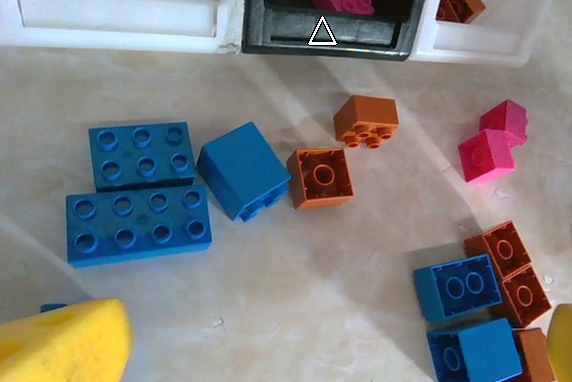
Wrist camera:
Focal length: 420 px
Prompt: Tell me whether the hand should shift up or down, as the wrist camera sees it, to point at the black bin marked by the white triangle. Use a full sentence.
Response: Aiming the end effector at the black bin marked by the white triangle requires, in the camera image, a move up.

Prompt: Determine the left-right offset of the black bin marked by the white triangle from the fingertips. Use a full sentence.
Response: The sideways correction needed to align the end effector with the black bin marked by the white triangle is 0.4 inches to the left.

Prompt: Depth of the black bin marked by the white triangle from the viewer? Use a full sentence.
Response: The distance from the camera to the black bin marked by the white triangle is 10.4 inches.

